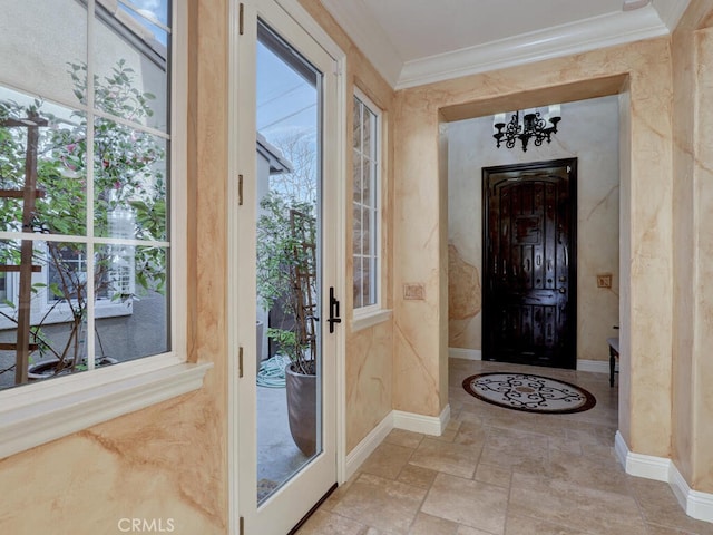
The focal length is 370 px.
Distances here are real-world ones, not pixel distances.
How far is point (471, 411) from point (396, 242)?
165 centimetres

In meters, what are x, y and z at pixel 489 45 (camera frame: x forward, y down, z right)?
(2.54, -1.53, 0.91)

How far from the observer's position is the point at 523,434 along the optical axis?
2.83 metres

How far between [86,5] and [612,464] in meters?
3.43

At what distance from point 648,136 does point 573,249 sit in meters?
2.50

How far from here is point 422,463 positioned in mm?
2418

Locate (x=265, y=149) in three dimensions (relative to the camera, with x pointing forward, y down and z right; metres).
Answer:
(1.70, -0.54, -0.42)

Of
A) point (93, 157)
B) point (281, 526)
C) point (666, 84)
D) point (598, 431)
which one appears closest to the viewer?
point (93, 157)

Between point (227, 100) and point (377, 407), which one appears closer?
point (227, 100)

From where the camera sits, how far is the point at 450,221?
5.29 m

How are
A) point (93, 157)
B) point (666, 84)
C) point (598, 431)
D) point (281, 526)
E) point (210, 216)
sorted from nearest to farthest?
point (93, 157) → point (210, 216) → point (281, 526) → point (666, 84) → point (598, 431)

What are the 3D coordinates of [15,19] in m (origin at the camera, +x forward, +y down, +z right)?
(0.90, -0.60, -0.83)

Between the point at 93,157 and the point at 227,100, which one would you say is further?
the point at 227,100

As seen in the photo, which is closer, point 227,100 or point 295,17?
point 227,100

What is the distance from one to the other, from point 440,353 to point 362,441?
888 mm

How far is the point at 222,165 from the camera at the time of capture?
4.51 feet

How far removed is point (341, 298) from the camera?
215 cm

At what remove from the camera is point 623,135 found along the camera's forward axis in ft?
8.15

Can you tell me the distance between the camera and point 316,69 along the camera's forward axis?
2.01 meters

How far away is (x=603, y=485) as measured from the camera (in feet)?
7.11

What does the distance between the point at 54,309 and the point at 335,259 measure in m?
1.35

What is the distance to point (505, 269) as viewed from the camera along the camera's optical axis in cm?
488

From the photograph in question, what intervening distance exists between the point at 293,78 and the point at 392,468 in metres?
2.34
